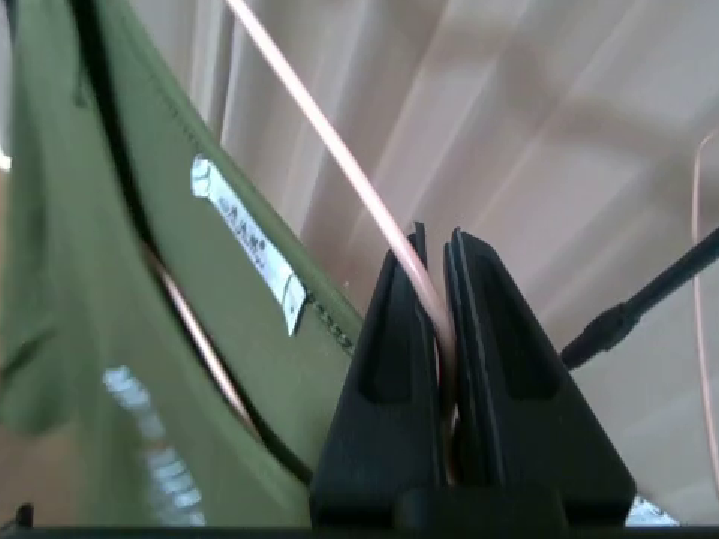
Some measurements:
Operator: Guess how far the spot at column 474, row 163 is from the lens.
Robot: 26.4 in from the camera.
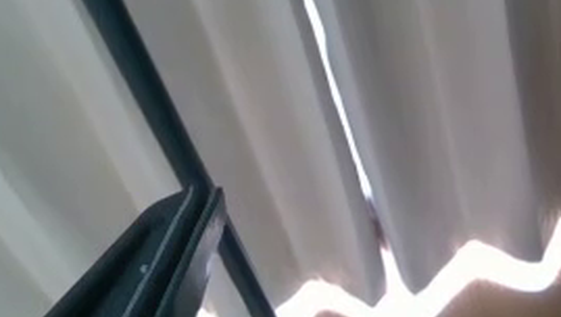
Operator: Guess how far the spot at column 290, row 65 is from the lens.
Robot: 28.5 in from the camera.
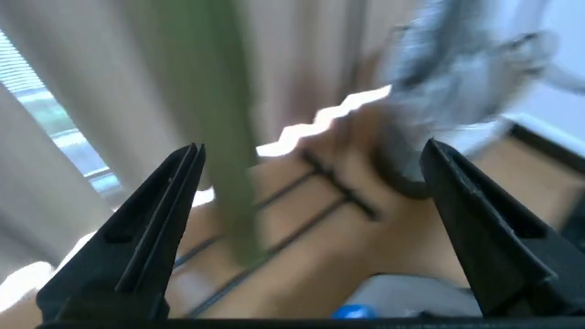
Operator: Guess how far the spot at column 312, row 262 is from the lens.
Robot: 35.2 in from the camera.
